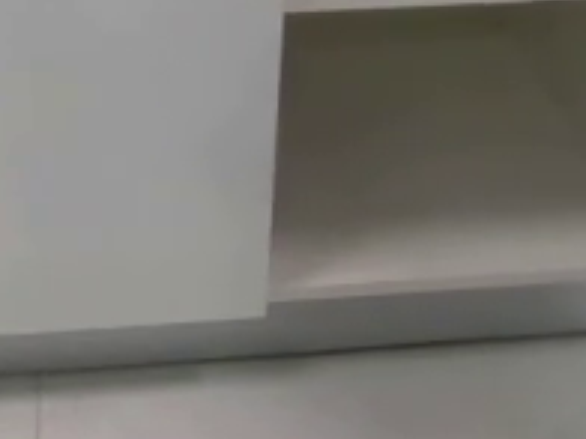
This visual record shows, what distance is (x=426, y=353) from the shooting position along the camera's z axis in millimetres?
954

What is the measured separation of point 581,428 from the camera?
2.962 feet

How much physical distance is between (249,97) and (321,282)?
0.209 meters

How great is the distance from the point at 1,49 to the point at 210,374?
387 millimetres

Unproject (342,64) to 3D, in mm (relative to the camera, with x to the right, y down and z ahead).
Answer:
(52, -166, 1086)

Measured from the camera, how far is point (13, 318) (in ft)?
2.618

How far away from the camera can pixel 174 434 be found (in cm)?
86.2

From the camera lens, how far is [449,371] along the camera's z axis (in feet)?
3.075

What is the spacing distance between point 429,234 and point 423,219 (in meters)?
0.019

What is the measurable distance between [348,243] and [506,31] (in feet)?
1.266

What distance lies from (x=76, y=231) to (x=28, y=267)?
0.175 feet

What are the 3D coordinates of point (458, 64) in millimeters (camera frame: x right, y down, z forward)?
(178, -166, 1098)

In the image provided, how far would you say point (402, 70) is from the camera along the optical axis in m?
1.084

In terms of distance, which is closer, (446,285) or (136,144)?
(136,144)

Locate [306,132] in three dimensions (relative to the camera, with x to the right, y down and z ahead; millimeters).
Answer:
(13, -86, 1005)

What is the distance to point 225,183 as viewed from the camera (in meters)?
0.759

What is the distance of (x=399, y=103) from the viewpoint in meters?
1.047

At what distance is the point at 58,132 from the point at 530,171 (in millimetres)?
486

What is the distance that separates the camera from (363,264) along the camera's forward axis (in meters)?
0.879
